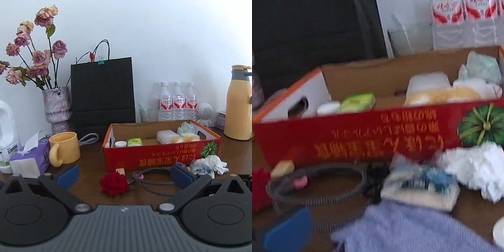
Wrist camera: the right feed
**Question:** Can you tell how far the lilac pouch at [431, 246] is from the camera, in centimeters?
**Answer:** Close to 24.0 cm.

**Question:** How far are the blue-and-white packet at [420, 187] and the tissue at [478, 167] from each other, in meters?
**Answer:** About 0.055 m apart.

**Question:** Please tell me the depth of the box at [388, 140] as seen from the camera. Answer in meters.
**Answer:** Depth: 0.350 m.

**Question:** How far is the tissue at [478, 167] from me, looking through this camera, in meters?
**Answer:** Roughly 0.280 m from the viewpoint.

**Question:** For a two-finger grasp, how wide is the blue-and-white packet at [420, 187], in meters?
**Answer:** Just about 0.040 m.

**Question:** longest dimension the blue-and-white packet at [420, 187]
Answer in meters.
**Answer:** I'd guess 0.068 m.

